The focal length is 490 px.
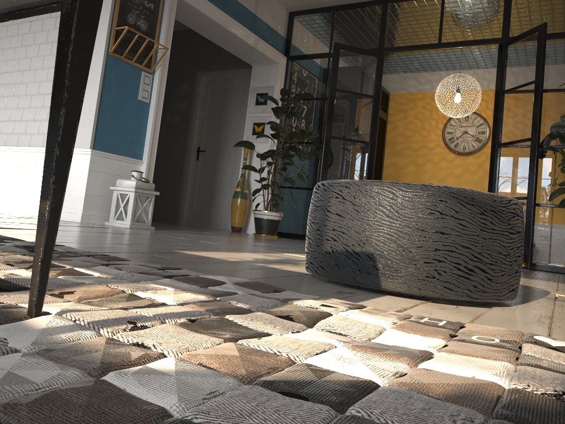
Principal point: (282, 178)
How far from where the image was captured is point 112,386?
1.38 feet

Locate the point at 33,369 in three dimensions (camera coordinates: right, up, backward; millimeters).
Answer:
(-223, -171, -438)

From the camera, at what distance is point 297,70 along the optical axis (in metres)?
6.38

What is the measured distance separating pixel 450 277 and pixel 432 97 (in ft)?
23.8

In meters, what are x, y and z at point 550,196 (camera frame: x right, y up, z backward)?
(2.39, -0.16, -4.35)

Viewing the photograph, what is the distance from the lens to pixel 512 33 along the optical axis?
16.8ft

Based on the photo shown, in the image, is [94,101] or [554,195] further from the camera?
[554,195]

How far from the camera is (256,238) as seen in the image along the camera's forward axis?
483 cm

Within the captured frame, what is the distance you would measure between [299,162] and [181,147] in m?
2.09

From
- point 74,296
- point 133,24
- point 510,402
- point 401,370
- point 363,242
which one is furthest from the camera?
point 133,24

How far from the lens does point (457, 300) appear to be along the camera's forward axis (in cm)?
146

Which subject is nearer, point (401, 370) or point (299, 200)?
point (401, 370)

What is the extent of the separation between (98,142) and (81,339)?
3.71 m

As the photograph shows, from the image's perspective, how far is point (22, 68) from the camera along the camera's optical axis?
4.55 meters

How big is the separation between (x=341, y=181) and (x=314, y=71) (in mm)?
4899

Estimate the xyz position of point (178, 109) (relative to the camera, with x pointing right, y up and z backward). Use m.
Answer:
(-1.59, 1.06, -7.47)

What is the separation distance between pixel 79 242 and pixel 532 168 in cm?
398

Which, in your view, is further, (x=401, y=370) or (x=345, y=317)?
(x=345, y=317)

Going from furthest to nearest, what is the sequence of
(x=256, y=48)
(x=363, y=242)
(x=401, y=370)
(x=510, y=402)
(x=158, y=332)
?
(x=256, y=48)
(x=363, y=242)
(x=158, y=332)
(x=401, y=370)
(x=510, y=402)

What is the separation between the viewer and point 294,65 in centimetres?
642

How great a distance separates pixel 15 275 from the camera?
940mm

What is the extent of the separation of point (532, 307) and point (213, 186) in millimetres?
5821

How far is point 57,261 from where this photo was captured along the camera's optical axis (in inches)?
46.6
